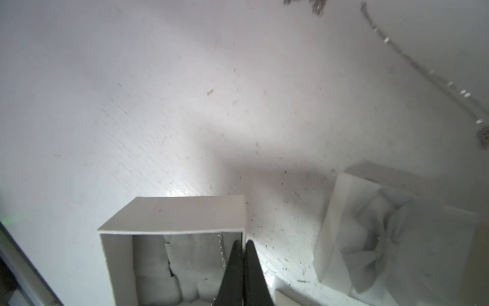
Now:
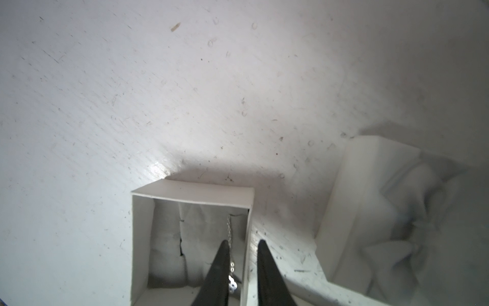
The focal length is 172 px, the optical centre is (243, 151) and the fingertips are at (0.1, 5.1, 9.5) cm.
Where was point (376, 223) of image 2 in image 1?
[352, 238]
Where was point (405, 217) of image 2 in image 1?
[372, 234]
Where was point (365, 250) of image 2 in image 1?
[344, 257]
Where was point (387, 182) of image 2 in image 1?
[357, 208]
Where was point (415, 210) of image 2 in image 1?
[378, 229]
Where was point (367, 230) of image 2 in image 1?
[346, 243]
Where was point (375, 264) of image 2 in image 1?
[350, 266]
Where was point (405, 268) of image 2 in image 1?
[372, 271]
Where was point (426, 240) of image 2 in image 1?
[385, 250]
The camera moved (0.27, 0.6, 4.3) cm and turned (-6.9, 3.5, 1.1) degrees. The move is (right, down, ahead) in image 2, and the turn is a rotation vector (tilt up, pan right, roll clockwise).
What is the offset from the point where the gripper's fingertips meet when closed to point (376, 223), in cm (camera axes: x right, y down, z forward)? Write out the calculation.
Same point in image 1: (352, 238)
Lens distortion: small
Corrected for the turn = (352, 238) rotated by (6.9, -3.5, -1.1) degrees = (334, 209)
Shift in x = 334 - 376 = -42 px
Pixels from centre = 334 - 243 = 91 px
Depth = (focal length · move right - pixels from centre · move ahead) / shift = (172 · 0.27 - 91 · 4.3) / (-42) = (46.44 - 391.3) / (-42) = -344.86 / (-42) = 8.2 cm
Right of the camera ≈ 6.4 cm
Down from the camera ≈ 3.2 cm
From the fingertips = (right, down, depth) - fingertips = (6.4, 3.2, 8.2) - (0.1, 5.1, 9.5) = (6.3, -1.9, -1.3) cm
Between the fingers? no
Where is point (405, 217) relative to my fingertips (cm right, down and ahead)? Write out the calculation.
Same point in image 1: (372, 234)
Lens distortion: small
Corrected for the turn = (372, 234) rotated by (6.9, -3.5, -1.1) degrees = (352, 205)
Shift in x = 352 - 405 = -53 px
Pixels from centre = 352 - 243 = 109 px
Depth = (focal length · move right - pixels from centre · move ahead) / shift = (172 · 0.27 - 109 · 4.3) / (-53) = (46.44 - 468.7) / (-53) = -422.26 / (-53) = 8.0 cm
Right of the camera ≈ 7.6 cm
Down from the camera ≈ 2.9 cm
From the fingertips = (right, down, depth) - fingertips = (7.6, 2.9, 8.0) - (0.1, 5.1, 9.5) = (7.5, -2.2, -1.5) cm
Between the fingers? no
